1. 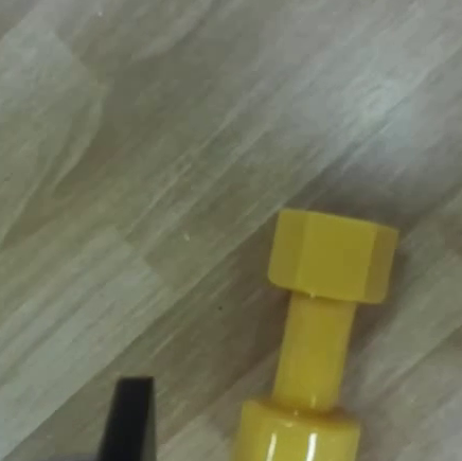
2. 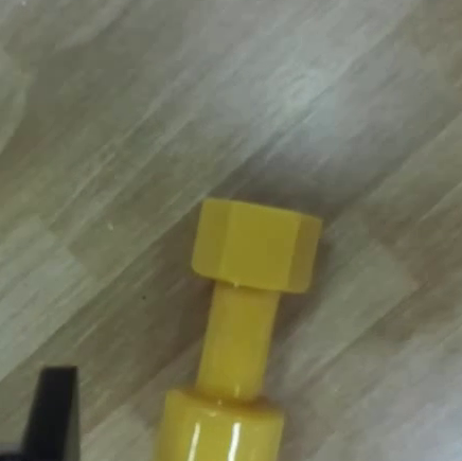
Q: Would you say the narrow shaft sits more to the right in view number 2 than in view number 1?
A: No
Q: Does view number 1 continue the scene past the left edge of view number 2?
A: Yes
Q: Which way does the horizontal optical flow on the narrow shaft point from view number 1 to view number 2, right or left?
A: Left
